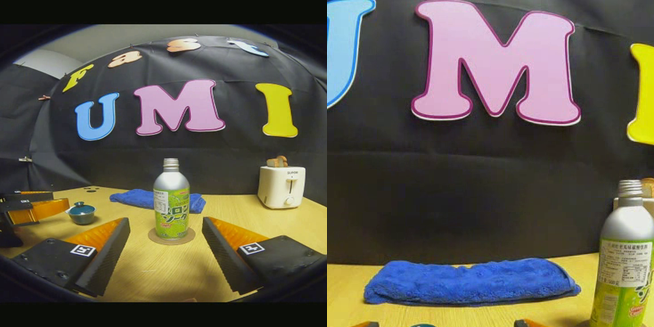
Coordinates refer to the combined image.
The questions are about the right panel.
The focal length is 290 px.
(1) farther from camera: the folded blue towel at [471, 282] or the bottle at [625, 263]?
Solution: Probably the folded blue towel.
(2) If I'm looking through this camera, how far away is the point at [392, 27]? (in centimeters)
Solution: That's 56.2 cm.
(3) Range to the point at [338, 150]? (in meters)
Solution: Close to 0.532 m.
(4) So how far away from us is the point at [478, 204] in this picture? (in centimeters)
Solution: Around 60.4 cm.
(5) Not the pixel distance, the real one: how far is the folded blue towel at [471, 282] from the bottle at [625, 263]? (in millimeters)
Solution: Best guess: 252 mm.
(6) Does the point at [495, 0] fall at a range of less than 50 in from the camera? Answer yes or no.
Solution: Yes
